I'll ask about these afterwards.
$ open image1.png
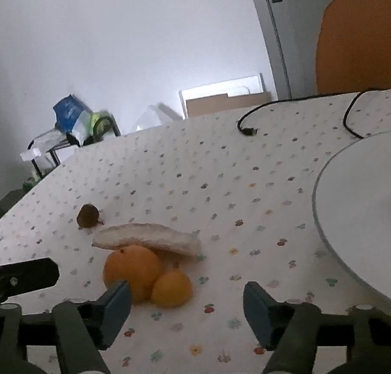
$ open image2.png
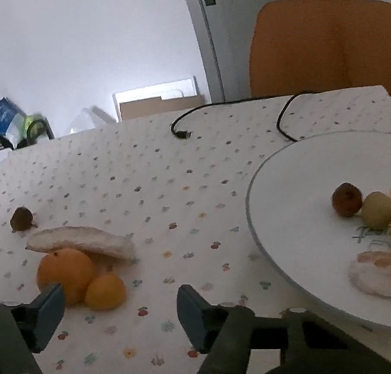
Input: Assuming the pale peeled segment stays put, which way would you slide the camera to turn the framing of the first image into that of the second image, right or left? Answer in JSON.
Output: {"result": "right"}
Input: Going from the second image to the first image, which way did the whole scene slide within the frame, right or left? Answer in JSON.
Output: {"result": "right"}
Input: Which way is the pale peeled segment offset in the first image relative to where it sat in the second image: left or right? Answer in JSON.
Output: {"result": "right"}
